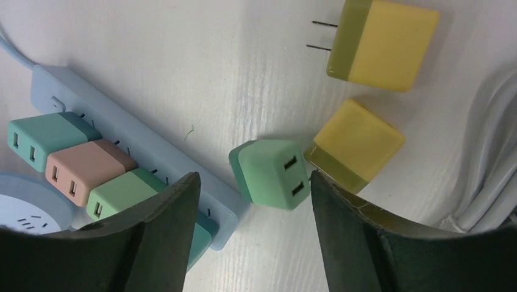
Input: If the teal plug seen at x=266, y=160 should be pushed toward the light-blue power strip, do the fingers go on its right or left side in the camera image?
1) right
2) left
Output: 1) right
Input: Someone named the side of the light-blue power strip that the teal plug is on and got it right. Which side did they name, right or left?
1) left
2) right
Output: 2) right
